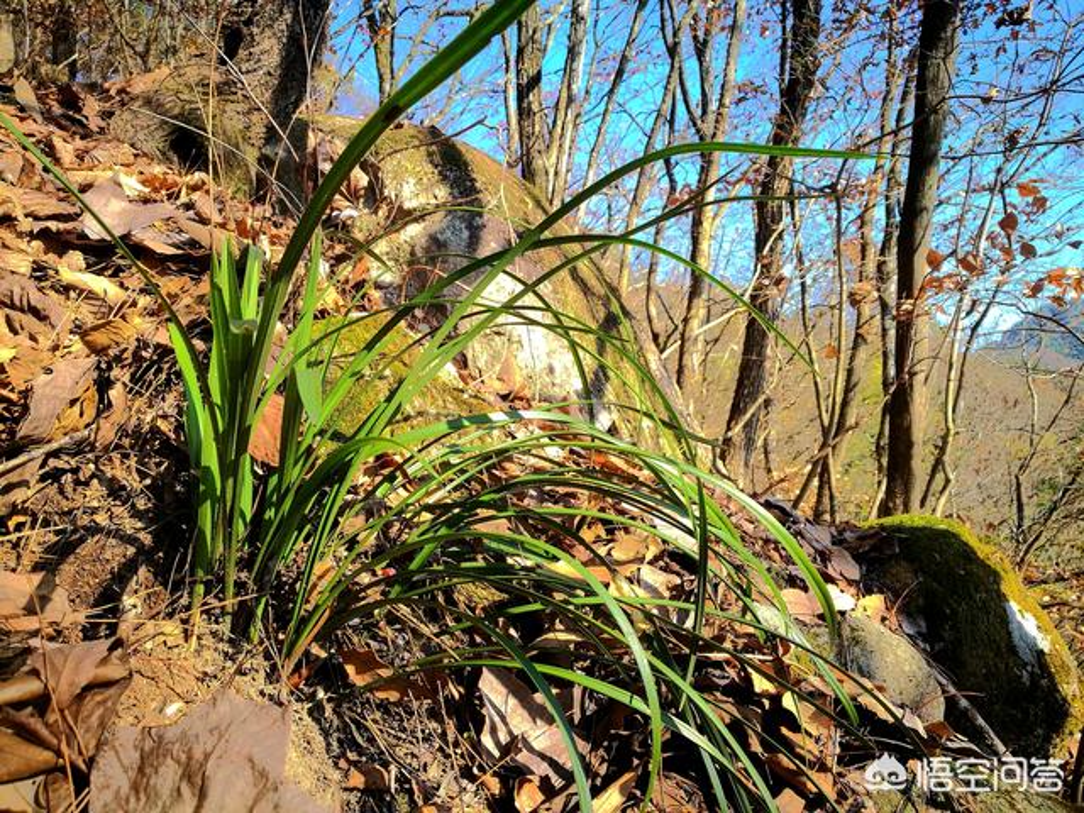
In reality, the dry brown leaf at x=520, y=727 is 0.07m wide.
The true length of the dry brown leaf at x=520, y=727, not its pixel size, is 0.14m.
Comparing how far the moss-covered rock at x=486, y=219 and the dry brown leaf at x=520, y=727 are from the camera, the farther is the moss-covered rock.
